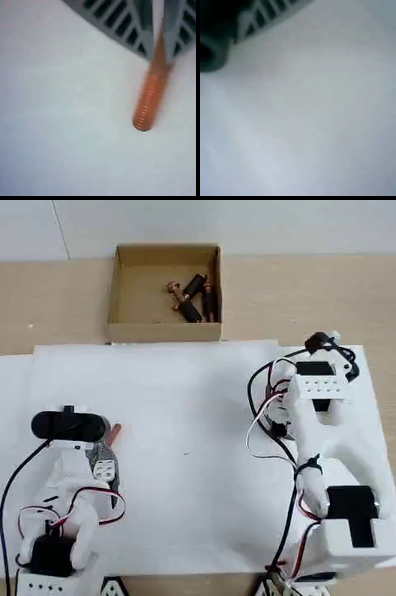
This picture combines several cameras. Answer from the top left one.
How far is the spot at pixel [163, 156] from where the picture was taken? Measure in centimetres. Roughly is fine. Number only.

17

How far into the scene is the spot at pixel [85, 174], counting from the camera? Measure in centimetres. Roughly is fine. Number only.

16

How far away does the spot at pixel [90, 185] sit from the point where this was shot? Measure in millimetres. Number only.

157

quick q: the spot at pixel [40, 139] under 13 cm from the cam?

no

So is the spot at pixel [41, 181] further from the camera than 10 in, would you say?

no

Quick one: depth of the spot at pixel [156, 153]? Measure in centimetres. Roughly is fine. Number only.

17

